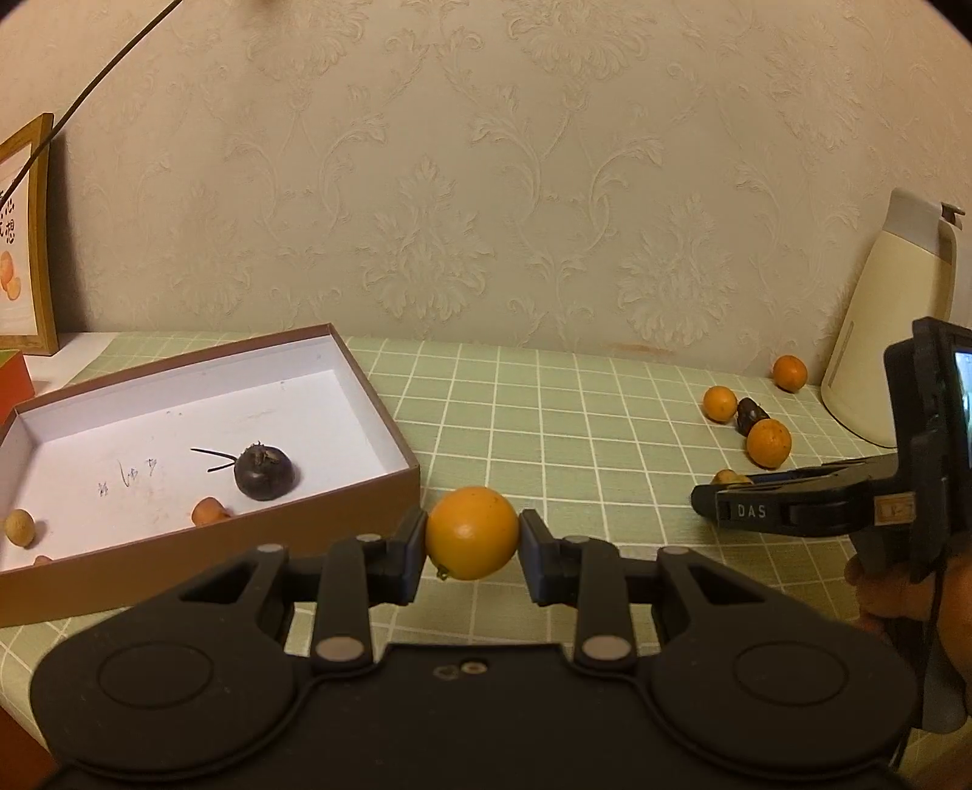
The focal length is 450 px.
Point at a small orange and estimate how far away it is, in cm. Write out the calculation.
Location: (474, 527)
Edge pixels: (472, 487), (472, 580)
Apparent span = 580 - 487 = 93 px
Physical span: about 3.0 cm
Depth = focal length * physical span / apparent span = 450 * 3.0 / 93 = 14.5 cm
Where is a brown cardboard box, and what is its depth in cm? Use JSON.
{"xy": [99, 459], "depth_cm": 26.9}
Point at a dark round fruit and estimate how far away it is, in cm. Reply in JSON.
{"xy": [265, 476], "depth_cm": 25.5}
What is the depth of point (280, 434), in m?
0.32
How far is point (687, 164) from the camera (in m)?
0.36
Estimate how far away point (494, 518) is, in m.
0.14
